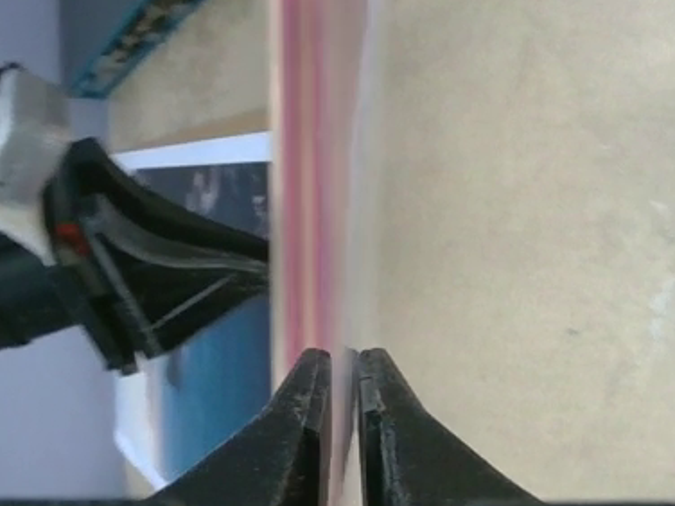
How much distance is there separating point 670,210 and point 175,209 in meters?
0.26

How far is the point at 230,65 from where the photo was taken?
509 mm

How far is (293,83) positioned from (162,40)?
25.3 cm

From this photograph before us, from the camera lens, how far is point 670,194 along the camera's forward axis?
0.22 metres

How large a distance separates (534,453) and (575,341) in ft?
0.15

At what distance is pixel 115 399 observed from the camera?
2.748 ft

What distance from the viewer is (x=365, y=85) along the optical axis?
1.195ft

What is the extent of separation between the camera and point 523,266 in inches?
10.78

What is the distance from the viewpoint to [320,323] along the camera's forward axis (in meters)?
0.41

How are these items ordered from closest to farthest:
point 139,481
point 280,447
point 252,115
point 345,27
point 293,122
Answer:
point 280,447
point 345,27
point 293,122
point 252,115
point 139,481

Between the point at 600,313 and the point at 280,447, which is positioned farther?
the point at 600,313

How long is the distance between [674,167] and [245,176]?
12.25 inches

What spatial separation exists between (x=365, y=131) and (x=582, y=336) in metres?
0.16

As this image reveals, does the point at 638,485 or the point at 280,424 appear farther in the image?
the point at 638,485

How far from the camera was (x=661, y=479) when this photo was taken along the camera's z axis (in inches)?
8.85

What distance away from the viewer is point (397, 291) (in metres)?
0.34

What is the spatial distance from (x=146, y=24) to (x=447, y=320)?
1.256 feet

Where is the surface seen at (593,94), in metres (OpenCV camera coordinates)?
(0.080, -0.050, 0.244)

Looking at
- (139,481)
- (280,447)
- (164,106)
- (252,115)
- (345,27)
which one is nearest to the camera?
(280,447)

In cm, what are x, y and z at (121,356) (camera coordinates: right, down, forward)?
(-10.8, 5.2, 38.9)

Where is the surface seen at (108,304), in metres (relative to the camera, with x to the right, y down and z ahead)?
(-0.110, 0.025, 0.376)

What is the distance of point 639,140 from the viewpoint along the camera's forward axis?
0.751 ft

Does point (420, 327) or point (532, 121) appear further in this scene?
point (420, 327)
